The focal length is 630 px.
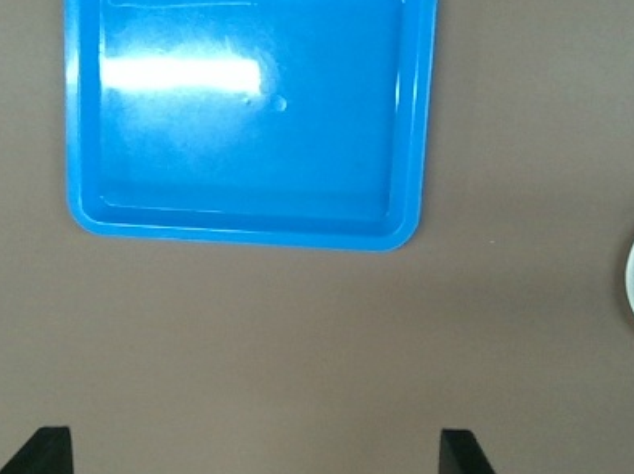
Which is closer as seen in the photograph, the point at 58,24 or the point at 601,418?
the point at 58,24

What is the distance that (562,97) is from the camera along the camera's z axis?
588 mm

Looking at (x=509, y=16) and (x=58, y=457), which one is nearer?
(x=58, y=457)

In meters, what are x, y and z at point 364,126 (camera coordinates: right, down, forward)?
(0.045, -0.106, 0.596)

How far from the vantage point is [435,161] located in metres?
0.60

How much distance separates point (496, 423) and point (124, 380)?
0.39 m

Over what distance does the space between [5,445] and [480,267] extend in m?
0.54

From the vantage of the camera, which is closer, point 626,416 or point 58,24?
point 58,24

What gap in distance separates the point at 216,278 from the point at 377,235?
6.60 inches

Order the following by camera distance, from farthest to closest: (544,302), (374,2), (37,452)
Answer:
(544,302), (374,2), (37,452)

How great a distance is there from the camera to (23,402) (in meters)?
0.66

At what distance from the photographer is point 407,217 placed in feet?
1.91

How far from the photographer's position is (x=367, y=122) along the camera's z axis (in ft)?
1.96

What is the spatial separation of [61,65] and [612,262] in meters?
0.57

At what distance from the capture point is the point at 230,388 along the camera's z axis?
2.127 ft

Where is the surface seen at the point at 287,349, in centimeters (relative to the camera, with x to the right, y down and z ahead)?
(-3.1, 11.5, 63.9)

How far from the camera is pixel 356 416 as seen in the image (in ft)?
2.14

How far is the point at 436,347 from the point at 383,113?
24.1cm

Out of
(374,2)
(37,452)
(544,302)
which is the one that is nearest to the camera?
(37,452)

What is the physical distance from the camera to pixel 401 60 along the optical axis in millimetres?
579

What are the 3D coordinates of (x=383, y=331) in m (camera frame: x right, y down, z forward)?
(0.067, 0.096, 0.634)

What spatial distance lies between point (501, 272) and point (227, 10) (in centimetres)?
36.5

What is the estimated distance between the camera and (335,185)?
0.61 metres
